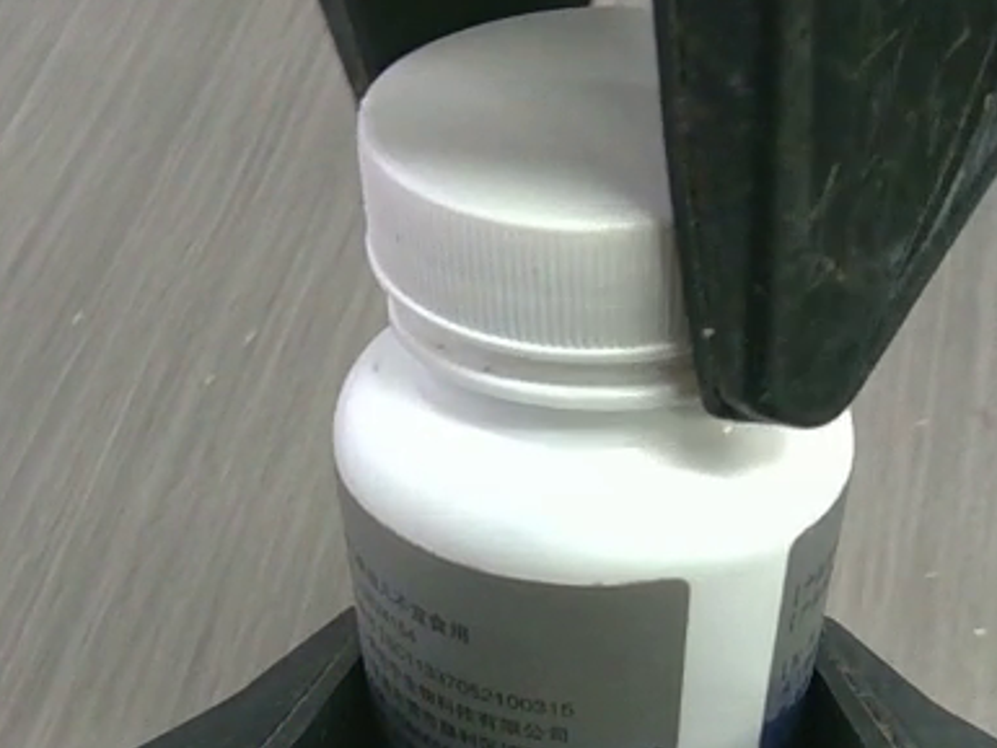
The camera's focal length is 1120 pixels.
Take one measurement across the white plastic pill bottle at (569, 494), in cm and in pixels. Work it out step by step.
True size ≈ 4.6 cm
Endpoints: (345, 525), (850, 456)
Apparent size = √((850 - 345)² + (525 - 456)²) = 510 px
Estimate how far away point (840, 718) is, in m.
0.109
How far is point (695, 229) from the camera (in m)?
0.075
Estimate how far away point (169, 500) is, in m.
0.371
